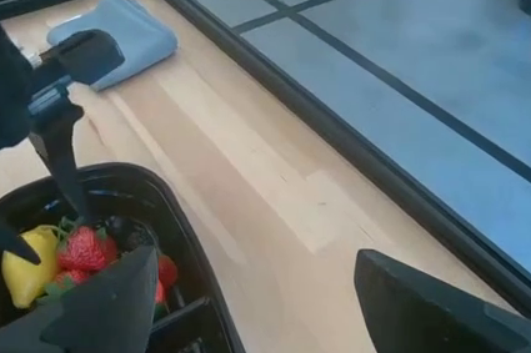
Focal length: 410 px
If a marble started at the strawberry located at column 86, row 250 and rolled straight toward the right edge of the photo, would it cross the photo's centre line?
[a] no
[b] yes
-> b
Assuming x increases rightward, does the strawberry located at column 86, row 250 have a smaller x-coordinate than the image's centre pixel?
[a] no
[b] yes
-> b
